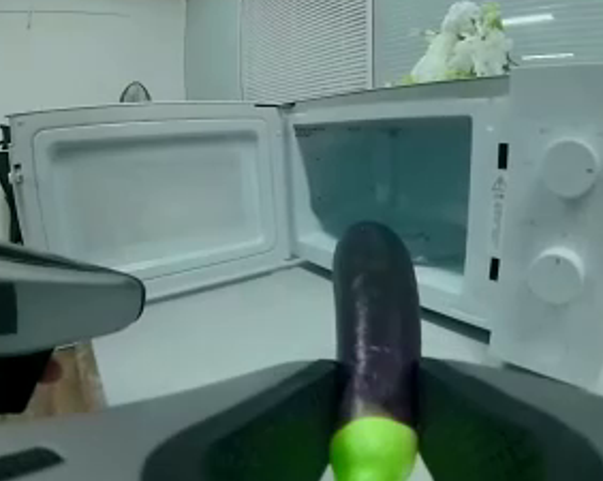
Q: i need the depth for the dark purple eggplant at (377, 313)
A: 12.3 cm
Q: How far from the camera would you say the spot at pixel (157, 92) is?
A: 261.8 cm
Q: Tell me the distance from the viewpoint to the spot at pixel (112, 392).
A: 27.4 cm
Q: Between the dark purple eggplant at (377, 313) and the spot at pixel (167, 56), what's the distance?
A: 319.1 cm
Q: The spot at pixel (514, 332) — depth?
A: 22.3 cm
